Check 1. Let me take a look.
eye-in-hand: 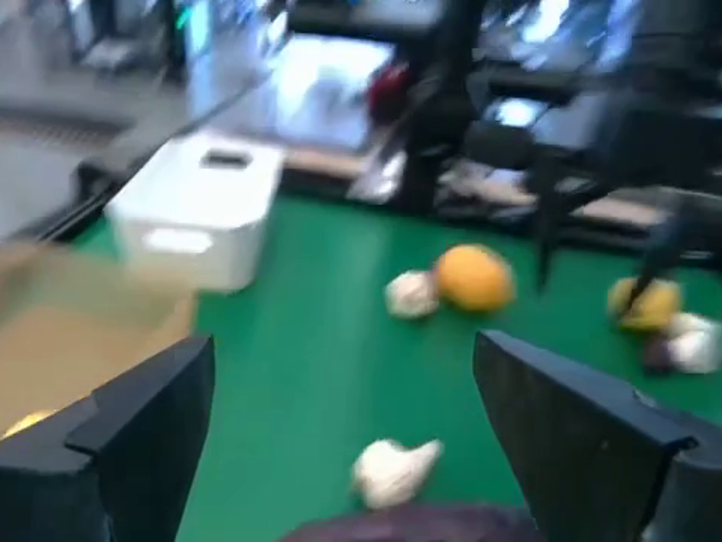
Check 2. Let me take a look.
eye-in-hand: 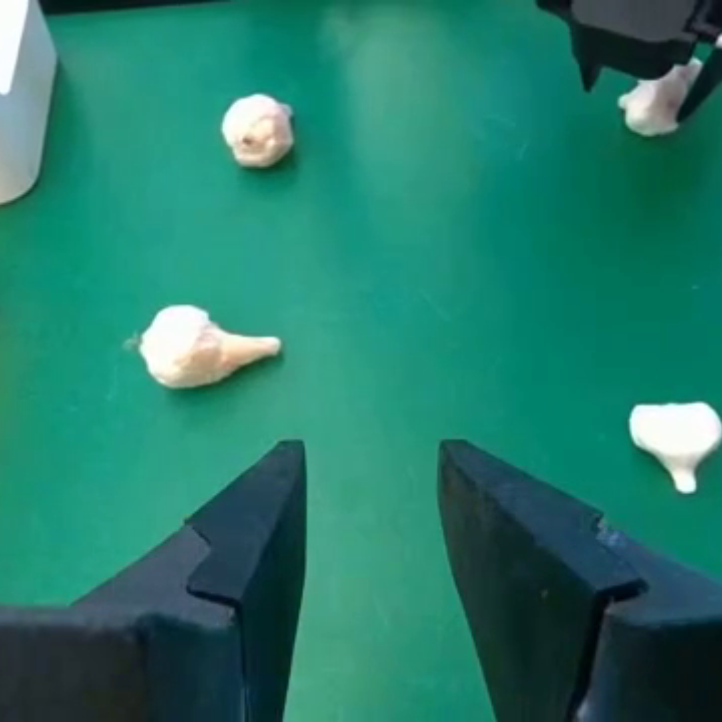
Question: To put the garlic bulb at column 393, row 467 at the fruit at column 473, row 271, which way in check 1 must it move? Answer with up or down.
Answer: up

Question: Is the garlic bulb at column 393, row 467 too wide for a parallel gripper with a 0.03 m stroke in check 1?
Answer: Yes.

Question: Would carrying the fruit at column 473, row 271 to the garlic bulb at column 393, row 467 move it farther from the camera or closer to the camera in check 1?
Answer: closer

